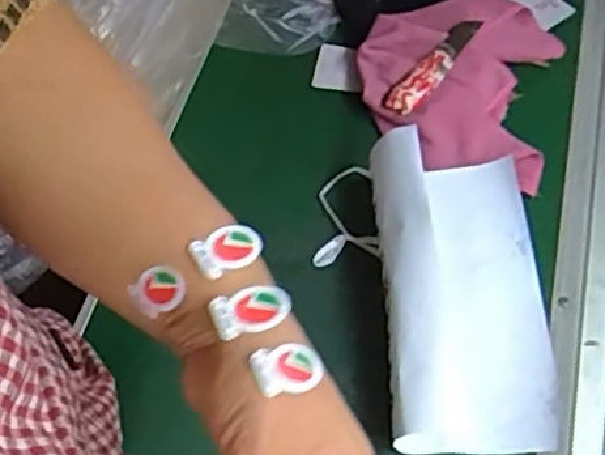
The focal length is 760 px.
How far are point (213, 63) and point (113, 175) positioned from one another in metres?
0.43

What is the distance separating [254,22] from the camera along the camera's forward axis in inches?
29.54

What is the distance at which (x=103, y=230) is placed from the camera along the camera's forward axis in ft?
1.07

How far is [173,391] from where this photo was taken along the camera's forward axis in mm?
527

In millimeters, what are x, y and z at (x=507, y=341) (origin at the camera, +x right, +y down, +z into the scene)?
(143, 81, 551)

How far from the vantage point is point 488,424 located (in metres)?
0.52

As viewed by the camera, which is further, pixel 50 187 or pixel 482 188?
pixel 482 188

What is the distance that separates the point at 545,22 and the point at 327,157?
0.25m

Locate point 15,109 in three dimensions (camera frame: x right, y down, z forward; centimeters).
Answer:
(-12.4, -5.1, 31.9)

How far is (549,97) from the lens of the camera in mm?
722

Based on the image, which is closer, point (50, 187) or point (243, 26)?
point (50, 187)

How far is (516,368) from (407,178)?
0.15 metres

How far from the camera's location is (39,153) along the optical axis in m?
0.32

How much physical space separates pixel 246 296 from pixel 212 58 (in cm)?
47.0

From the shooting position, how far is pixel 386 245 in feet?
1.82

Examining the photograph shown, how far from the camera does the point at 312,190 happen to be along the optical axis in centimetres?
63.3

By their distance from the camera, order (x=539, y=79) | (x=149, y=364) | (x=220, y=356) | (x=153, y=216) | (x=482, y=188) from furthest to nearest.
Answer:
1. (x=539, y=79)
2. (x=482, y=188)
3. (x=149, y=364)
4. (x=153, y=216)
5. (x=220, y=356)

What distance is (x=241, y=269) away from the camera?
1.014 ft

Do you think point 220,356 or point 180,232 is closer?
point 220,356

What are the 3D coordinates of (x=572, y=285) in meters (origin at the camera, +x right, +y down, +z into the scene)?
(0.197, 0.044, 0.584)

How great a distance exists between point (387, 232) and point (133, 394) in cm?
21.6

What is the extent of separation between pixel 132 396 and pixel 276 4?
1.371 feet

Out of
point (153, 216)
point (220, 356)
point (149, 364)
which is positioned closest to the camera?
point (220, 356)
